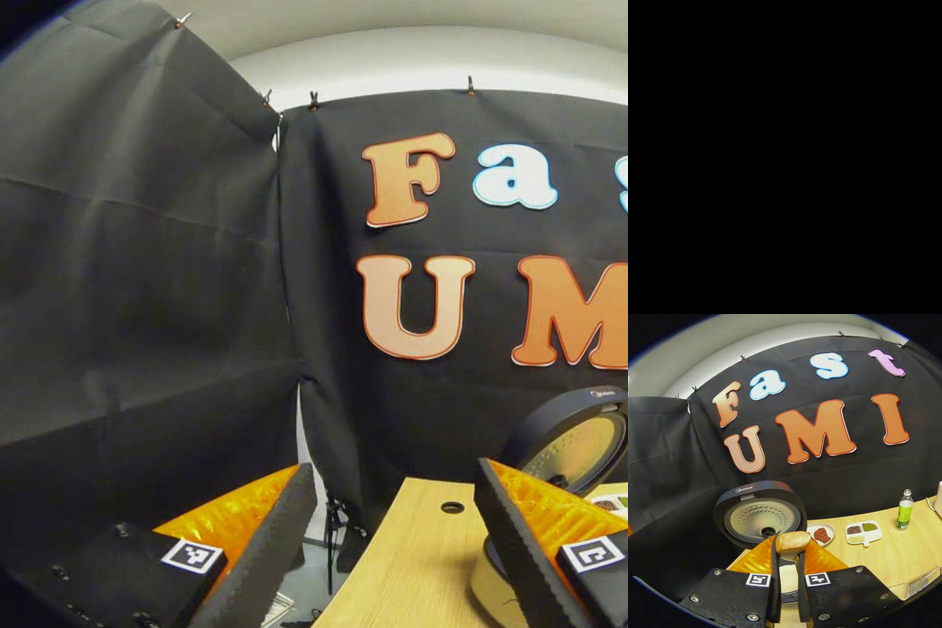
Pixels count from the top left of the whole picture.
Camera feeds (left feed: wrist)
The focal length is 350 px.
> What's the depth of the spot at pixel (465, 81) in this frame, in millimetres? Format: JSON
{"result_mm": 801}
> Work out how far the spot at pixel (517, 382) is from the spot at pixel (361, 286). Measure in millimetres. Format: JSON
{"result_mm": 514}
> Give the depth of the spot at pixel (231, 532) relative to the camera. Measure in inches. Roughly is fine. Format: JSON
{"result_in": 4}
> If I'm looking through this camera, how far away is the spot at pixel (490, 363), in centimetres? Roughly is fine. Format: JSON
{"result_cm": 76}
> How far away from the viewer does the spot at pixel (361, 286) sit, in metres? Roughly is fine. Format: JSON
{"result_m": 0.94}
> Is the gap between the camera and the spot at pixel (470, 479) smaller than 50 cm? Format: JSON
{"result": false}
